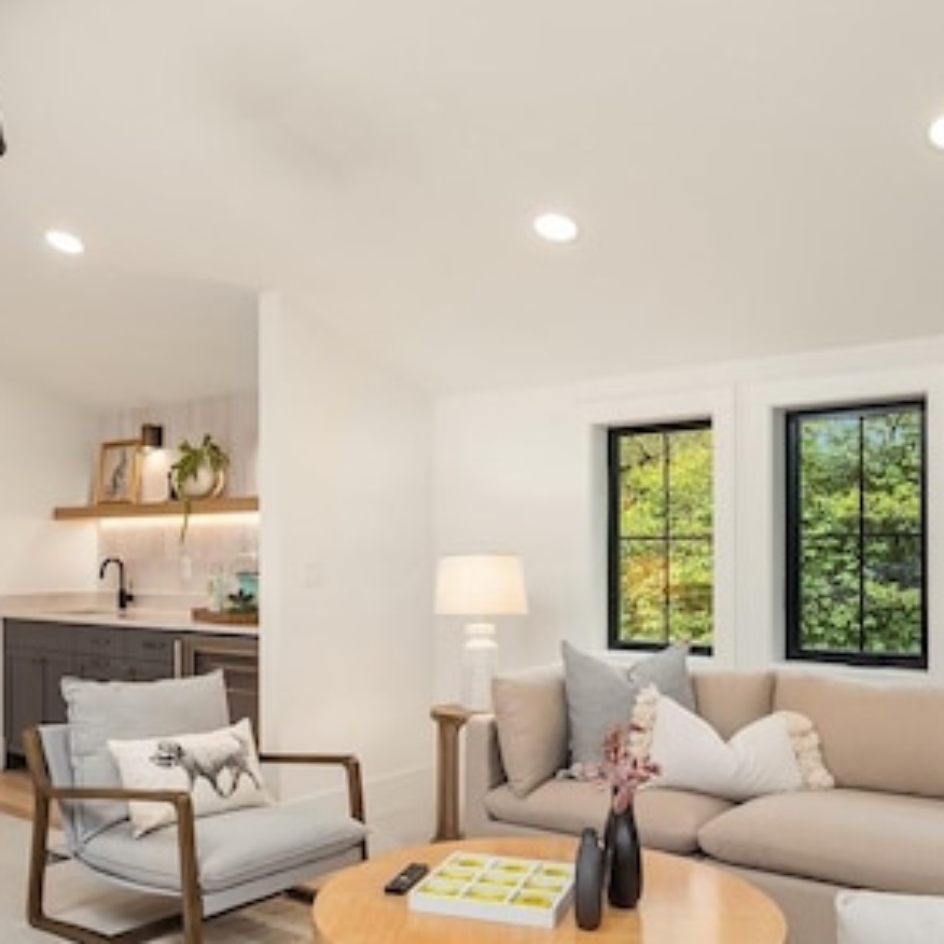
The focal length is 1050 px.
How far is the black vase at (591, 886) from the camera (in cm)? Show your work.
Opposite edges: (590, 828), (587, 931)
True size ~ 23.0 cm
Size in the image = sqrt((590 - 587)**2 + (931 - 828)**2) = 103 px
Depth = focal length * true size / size in the image = 1050 * 23.0 / 103 = 234.5 cm
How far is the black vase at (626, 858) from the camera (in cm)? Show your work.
Opposite edges: (623, 806), (627, 910)
True size ~ 24.2 cm
Size in the image = sqrt((627 - 623)**2 + (910 - 806)**2) = 104 px
Depth = focal length * true size / size in the image = 1050 * 24.2 / 104 = 244.3 cm
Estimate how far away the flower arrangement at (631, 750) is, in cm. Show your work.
Opposite edges: (636, 692), (633, 808)
True size ~ 27.1 cm
Size in the image = sqrt((636 - 633)**2 + (808 - 692)**2) = 116 px
Depth = focal length * true size / size in the image = 1050 * 27.1 / 116 = 245.3 cm
